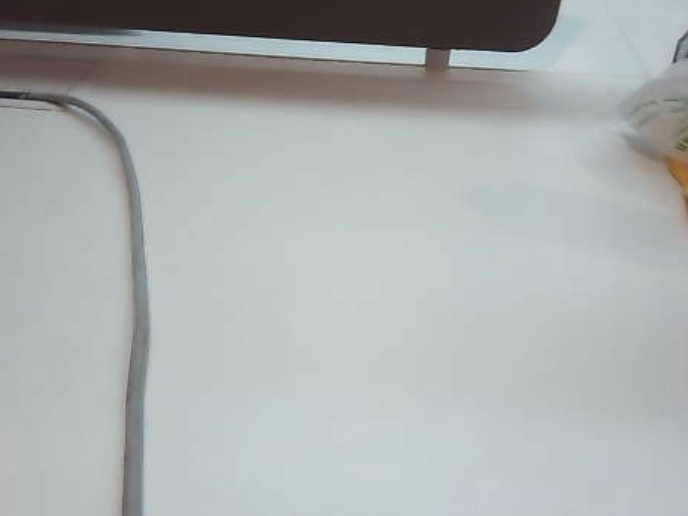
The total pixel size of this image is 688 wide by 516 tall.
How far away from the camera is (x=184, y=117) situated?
560 millimetres

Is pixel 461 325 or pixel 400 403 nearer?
pixel 400 403

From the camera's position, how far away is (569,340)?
0.343 meters

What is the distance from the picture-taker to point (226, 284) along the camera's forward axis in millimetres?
380

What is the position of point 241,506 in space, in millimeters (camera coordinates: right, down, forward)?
(-41, 98, 264)

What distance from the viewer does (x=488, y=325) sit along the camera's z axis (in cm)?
35.1

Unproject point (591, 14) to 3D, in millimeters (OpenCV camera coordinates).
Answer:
(284, -280, 797)

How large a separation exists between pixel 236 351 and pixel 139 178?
19.7 centimetres

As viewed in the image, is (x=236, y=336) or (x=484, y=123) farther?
(x=484, y=123)

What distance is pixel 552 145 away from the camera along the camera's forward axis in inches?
20.46

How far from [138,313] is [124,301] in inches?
0.58

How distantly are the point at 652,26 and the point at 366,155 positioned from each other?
0.449 m

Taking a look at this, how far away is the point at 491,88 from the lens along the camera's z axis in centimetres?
60.7

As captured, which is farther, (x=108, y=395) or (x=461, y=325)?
(x=461, y=325)

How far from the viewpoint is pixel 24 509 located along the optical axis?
0.865 ft

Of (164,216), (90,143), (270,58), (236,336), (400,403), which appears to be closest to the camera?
(400,403)

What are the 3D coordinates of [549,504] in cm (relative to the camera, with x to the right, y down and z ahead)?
(8.1, 9.7, 26.5)

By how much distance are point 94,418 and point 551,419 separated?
0.204 meters

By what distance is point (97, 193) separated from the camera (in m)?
0.462

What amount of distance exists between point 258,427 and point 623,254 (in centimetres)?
24.2

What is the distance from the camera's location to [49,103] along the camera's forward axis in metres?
0.582

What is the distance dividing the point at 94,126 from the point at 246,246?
0.723 feet

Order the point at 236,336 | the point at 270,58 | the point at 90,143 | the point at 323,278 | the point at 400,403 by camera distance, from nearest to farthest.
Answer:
1. the point at 400,403
2. the point at 236,336
3. the point at 323,278
4. the point at 90,143
5. the point at 270,58
